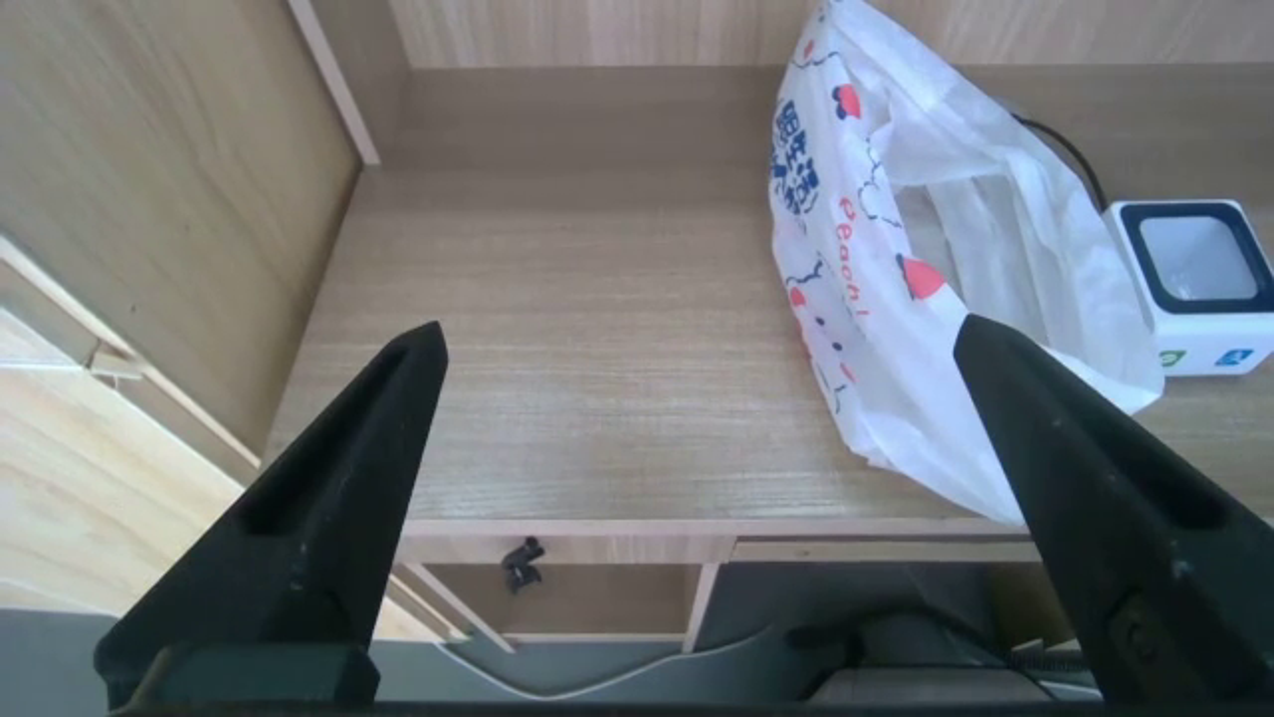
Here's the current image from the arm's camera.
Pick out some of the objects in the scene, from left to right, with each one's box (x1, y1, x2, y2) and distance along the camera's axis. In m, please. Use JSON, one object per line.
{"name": "small black object", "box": [94, 323, 448, 711], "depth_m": 0.072}
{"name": "small black object", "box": [502, 538, 545, 596], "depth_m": 0.455}
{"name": "white plastic bag", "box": [770, 0, 1163, 524], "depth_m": 0.532}
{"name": "small black object", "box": [956, 315, 1274, 703], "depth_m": 0.074}

